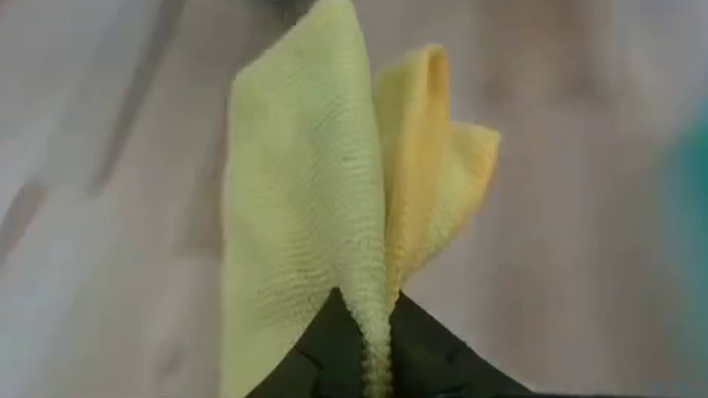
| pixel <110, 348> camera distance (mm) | 180 |
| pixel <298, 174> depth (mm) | 126 |
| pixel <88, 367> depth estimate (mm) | 176 |
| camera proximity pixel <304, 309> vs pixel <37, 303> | pixel <304, 309> |
